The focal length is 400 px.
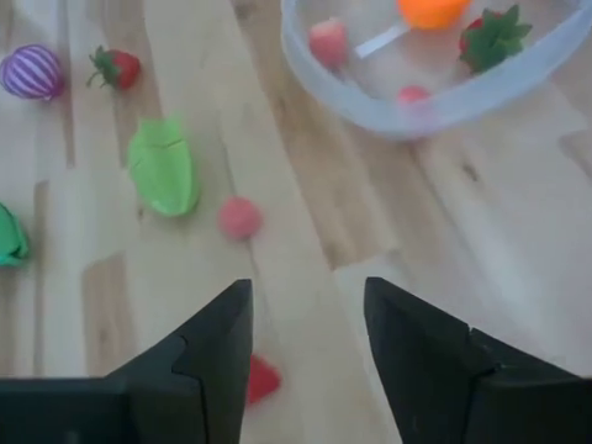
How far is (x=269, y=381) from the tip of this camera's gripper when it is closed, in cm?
13.2

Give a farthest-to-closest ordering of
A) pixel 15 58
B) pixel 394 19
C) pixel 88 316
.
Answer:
pixel 15 58 → pixel 394 19 → pixel 88 316

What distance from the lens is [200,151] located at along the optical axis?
31.4 centimetres

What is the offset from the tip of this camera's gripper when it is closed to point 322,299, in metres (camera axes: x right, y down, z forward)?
(0.012, 0.028, 0.135)

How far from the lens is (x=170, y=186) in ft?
0.878

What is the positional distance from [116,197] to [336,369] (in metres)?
0.215

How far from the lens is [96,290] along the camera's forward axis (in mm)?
285

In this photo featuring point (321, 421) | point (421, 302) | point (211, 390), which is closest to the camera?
point (211, 390)

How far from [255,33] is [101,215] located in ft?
0.671

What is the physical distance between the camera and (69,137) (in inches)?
14.12

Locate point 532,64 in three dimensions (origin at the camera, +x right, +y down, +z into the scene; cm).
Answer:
(12.9, -8.6, 22.6)

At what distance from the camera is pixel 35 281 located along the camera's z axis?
0.989 feet

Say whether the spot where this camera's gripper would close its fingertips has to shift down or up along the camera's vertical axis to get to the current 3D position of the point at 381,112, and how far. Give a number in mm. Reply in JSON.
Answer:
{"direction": "up", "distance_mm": 82}

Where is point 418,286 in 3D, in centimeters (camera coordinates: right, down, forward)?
(7.0, 3.7, 23.5)

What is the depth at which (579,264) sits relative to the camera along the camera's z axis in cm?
22.0

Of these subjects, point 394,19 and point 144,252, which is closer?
point 144,252

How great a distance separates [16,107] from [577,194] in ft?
1.604

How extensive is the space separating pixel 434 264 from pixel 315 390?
99 mm

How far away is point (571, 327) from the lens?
209mm

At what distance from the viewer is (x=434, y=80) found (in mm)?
285

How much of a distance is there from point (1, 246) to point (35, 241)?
31mm

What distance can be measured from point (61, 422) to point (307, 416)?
20.8 cm

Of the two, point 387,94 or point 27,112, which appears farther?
point 27,112

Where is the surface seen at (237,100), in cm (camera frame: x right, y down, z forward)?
(-4.8, -9.9, 32.5)

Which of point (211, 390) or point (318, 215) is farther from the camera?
point (318, 215)

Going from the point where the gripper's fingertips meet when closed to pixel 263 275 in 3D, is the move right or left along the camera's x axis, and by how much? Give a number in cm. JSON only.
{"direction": "left", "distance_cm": 2.5}

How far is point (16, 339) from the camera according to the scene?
0.934ft
